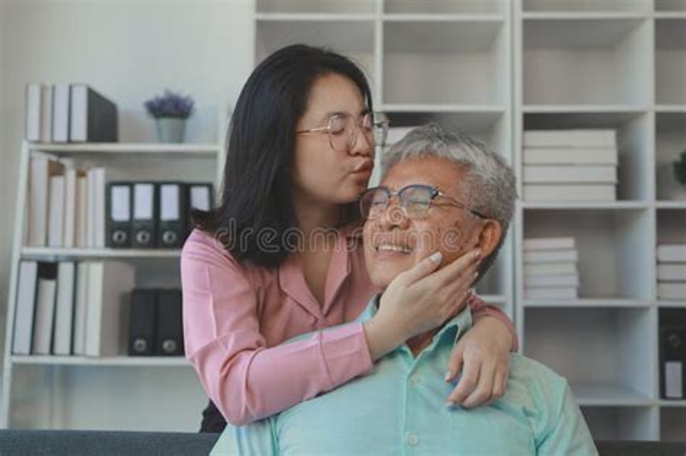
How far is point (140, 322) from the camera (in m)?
2.607
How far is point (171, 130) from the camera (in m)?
2.748
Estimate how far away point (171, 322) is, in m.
2.604
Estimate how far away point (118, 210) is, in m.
2.588
